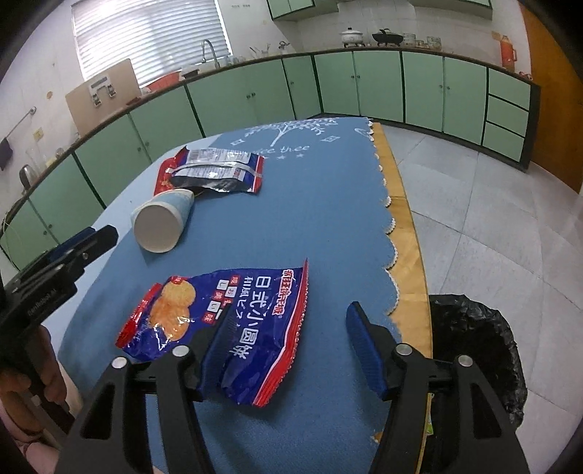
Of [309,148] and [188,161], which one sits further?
[309,148]

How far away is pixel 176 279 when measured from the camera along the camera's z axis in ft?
0.51

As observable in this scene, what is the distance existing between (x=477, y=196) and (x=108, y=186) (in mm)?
2206

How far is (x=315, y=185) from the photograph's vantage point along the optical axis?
233 millimetres

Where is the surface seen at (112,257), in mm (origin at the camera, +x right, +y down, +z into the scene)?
(-238, 12, 227)

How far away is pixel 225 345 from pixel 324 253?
0.328 feet

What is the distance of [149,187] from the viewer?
36.1 centimetres

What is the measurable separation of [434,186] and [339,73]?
154.1 centimetres

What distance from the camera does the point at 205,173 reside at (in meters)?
0.24

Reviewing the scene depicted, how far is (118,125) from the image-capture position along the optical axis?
36.26 inches

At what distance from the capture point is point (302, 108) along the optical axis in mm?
1923

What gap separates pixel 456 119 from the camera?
1.19m

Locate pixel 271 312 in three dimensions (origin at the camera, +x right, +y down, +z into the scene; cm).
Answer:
(-1.2, 3.7, 12.6)

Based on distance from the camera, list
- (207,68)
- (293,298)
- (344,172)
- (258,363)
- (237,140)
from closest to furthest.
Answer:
1. (258,363)
2. (293,298)
3. (344,172)
4. (237,140)
5. (207,68)

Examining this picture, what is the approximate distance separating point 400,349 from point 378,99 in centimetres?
220.4

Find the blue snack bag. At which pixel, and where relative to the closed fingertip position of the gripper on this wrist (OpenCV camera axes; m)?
(267, 331), offset (-0.015, 0.009, -0.012)

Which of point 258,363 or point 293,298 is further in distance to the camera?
point 293,298

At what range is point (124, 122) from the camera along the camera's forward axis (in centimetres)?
94.0
